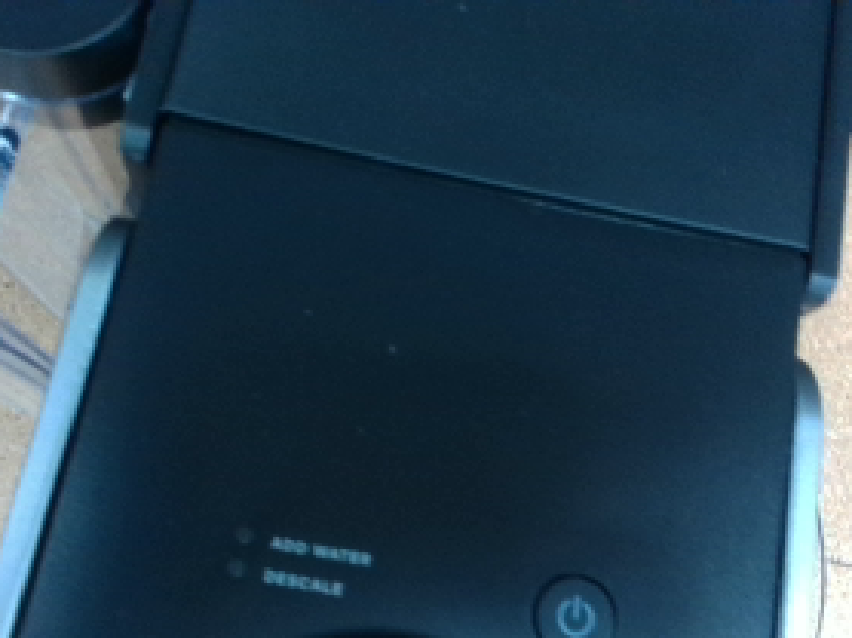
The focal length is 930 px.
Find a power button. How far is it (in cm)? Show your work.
Pixel: (574, 614)
Edges: (537, 619), (614, 619)
Size in pixels = 614 - 537 = 77 px
Actual size ≈ 1.1 cm
Distance from the camera = focal length × actual size / size in pixels = 930 × 1.1 / 77 = 13.3 cm
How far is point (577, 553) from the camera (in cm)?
14.1
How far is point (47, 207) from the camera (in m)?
0.195
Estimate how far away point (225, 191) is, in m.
0.148
